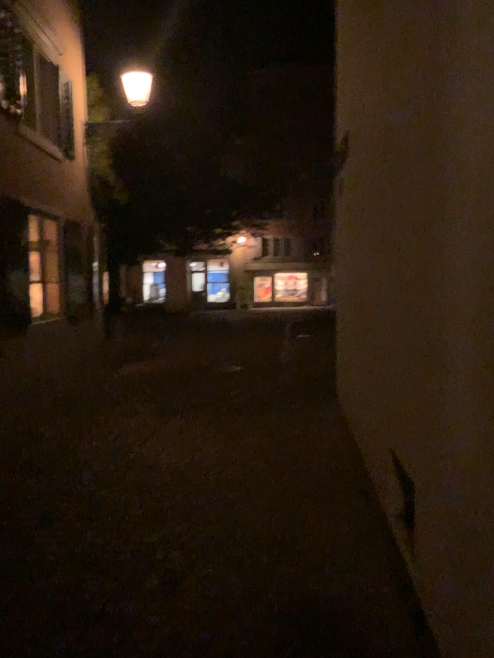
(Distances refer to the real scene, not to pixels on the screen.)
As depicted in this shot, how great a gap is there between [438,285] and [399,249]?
610 mm

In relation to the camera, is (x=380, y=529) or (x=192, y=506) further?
(x=192, y=506)

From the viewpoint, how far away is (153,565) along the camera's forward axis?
3178mm

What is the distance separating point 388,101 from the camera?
106 inches

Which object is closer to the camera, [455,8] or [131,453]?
[455,8]

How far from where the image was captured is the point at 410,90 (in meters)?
2.27

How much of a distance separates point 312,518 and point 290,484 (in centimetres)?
58

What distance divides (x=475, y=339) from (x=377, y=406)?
1.52 metres

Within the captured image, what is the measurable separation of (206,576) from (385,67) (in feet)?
8.56

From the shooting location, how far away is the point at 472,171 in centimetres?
165

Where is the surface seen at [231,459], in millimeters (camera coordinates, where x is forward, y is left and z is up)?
(4811, 120, -1038)

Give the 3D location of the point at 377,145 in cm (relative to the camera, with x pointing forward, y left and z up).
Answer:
(300, -66, 92)

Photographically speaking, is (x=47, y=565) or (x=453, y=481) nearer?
(x=453, y=481)

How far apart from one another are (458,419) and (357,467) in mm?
2503

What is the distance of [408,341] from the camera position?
8.03ft

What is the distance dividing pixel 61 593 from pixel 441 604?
75.9 inches

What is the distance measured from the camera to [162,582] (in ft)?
9.89

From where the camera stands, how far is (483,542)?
1614 mm

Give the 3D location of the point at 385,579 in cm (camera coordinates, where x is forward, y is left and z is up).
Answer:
(292, -67, -121)

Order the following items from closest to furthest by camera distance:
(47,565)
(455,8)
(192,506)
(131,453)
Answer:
(455,8) → (47,565) → (192,506) → (131,453)

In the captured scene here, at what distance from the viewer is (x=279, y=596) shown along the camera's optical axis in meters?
2.83

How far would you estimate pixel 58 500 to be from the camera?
13.3ft

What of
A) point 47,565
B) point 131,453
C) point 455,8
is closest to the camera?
point 455,8
